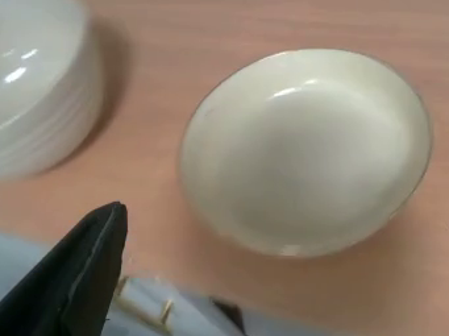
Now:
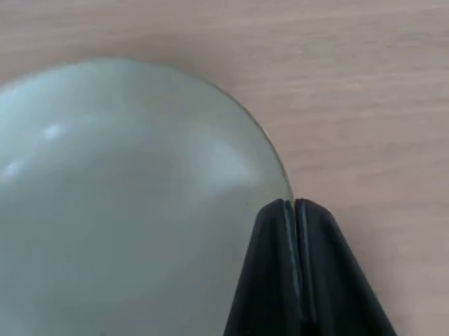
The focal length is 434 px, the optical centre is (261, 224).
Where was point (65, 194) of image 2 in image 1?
[283, 138]
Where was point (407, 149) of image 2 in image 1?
out of view
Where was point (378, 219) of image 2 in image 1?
out of view
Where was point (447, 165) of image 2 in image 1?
out of view
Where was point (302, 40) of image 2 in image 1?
out of view
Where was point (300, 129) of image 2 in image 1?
[440, 133]
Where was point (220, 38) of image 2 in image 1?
[401, 69]
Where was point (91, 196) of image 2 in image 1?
[298, 143]
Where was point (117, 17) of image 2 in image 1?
[335, 44]
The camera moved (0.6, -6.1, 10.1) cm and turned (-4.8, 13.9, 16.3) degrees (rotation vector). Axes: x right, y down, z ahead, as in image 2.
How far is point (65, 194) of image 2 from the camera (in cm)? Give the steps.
Same point in image 1: (283, 138)
Lens distortion: small
Without the rotation = (283, 138) rotated by (4.8, -13.9, -16.3) degrees = (146, 110)
Disparity in y = 110 − 194 = -84 px
Pixels from centre = 110 − 224 = -114 px
Depth = (focal length × move down − pixels from centre × move ahead) / disparity = (434 × (-6.1) − (-114) × 10.1) / (-84) = (-2647.4 − (-1151.4)) / (-84) = -1496 / (-84) = 17.8 cm
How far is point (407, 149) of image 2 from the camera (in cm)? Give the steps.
Same point in image 1: out of view, so can't triangulate
Depth by eye ≈ 17.3 cm
